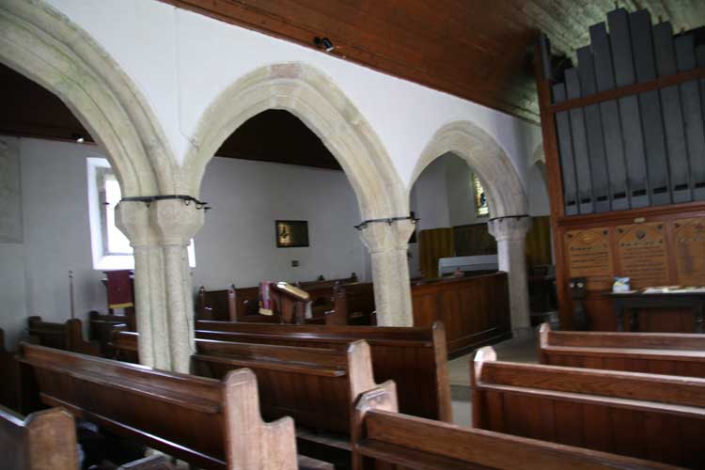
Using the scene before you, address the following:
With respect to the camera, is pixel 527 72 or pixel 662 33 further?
pixel 527 72

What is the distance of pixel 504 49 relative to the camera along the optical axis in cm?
610

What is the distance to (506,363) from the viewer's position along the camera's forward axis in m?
2.10

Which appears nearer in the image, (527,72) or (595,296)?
(595,296)

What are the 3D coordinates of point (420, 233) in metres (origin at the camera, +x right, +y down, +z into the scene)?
(1.72, -0.04, 13.01)

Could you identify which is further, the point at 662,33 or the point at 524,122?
the point at 524,122

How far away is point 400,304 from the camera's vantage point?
5.51 meters

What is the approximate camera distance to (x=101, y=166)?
24.0 feet

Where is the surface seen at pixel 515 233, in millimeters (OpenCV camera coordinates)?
(2320, -20, 7312)

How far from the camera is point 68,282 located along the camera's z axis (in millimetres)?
6738

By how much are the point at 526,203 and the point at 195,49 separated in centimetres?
521

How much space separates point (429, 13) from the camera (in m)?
4.98

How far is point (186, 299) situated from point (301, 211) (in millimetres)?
6179

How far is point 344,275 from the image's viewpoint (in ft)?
34.1

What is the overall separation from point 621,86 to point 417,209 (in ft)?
24.2

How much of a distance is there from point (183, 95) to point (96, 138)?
68 centimetres

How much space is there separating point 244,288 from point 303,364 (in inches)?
236

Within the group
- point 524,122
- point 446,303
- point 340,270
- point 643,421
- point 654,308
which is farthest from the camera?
point 340,270

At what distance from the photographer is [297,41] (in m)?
4.52

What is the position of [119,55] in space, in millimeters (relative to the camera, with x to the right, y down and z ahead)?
(-1558, -1199, 3443)

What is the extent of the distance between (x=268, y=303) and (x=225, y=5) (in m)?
2.77

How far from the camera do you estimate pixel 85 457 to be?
2189 millimetres

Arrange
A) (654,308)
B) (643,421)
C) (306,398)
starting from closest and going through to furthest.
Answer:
(643,421), (306,398), (654,308)
